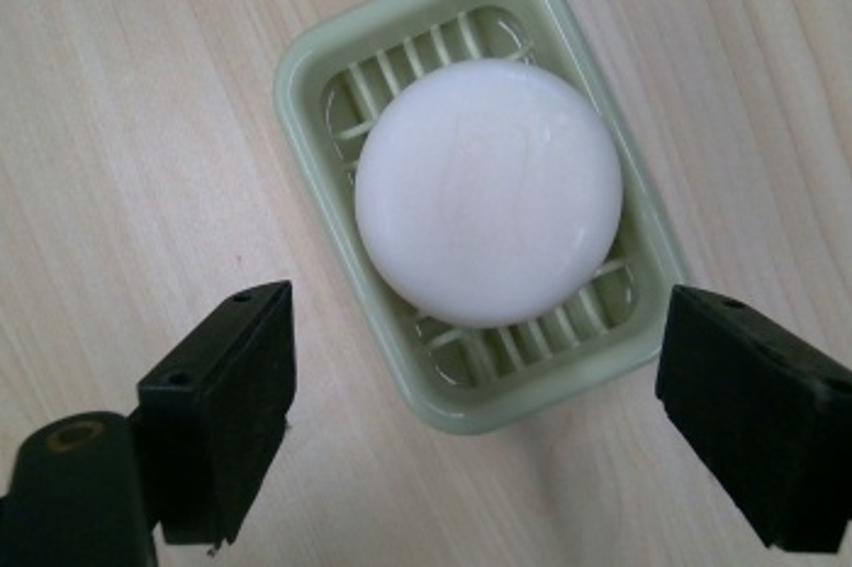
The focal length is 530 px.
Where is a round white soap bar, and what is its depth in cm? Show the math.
Location: (490, 191)
Edge pixels: (488, 59), (488, 327)
Size in the image = 327 − 59 = 268 px
Actual size ≈ 6.2 cm
Depth = focal length × actual size / size in the image = 530 × 6.2 / 268 = 12.3 cm
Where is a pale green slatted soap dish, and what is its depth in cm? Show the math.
Location: (621, 349)
Edge pixels: (341, 257), (627, 127)
Size in the image = √((627 − 341)² + (257 − 127)²) = 314 px
Actual size ≈ 8.5 cm
Depth = focal length × actual size / size in the image = 530 × 8.5 / 314 = 14.3 cm
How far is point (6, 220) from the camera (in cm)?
18.4
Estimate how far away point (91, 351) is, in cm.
18.4
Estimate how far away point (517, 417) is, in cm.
14.6
